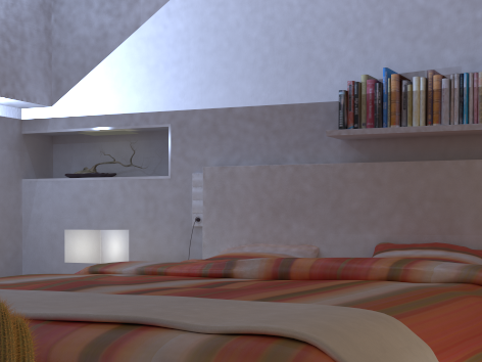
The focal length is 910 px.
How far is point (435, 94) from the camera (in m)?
4.146
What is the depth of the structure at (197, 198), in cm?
490.3
